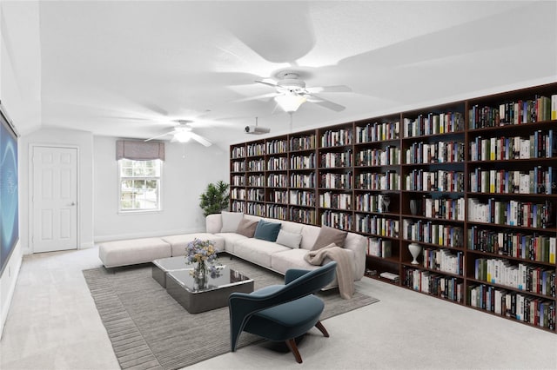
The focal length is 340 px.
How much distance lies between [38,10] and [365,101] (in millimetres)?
3547

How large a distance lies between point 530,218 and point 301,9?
2.97 m

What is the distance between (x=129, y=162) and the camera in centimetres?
813

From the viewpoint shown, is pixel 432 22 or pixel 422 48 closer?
pixel 432 22

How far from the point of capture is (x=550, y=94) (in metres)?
3.29

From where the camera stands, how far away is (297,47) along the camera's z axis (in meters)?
2.78

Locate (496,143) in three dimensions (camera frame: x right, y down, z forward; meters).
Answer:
(2.29, -0.44, 3.54)

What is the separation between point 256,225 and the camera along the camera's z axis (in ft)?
19.9

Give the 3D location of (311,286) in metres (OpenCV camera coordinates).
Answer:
(0.25, 0.77, 2.57)

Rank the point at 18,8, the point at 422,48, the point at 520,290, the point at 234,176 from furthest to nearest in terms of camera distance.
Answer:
1. the point at 234,176
2. the point at 520,290
3. the point at 422,48
4. the point at 18,8

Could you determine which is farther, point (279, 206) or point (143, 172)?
point (143, 172)

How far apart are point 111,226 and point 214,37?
654 cm

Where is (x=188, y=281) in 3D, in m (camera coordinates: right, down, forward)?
(-1.04, 1.12, 3.88)

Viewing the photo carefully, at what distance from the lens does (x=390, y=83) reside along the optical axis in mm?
3744

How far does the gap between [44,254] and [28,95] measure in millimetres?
3733

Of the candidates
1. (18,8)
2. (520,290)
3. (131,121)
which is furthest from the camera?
(131,121)

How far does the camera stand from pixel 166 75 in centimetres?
356

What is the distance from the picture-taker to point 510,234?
11.4 ft

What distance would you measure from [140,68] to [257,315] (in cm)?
260

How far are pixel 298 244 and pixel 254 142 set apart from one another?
9.30 ft

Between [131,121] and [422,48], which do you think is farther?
[131,121]

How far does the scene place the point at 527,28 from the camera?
7.97 feet

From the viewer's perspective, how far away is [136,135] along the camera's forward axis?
7.77 m
